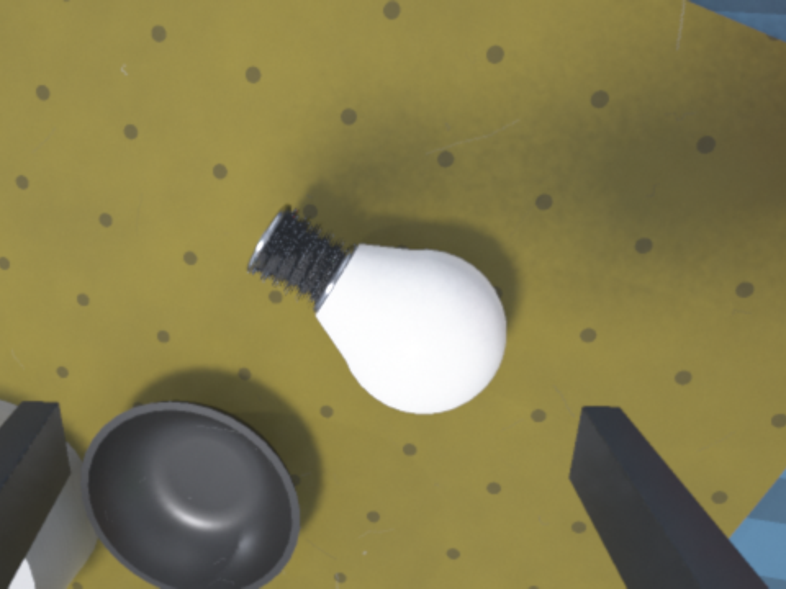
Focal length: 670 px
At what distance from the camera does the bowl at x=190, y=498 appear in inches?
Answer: Maybe 10.7 inches.
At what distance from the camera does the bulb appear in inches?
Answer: Maybe 7.4 inches.
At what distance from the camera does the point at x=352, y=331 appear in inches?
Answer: Maybe 7.7 inches.
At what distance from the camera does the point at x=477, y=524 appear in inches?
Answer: Maybe 10.1 inches.
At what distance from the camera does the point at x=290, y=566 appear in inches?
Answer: Maybe 11.0 inches.
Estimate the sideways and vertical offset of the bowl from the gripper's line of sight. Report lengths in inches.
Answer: The move is 2.1 inches to the left and 4.5 inches down.
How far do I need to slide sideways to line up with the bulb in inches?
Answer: 0.8 inches to the right, roughly.
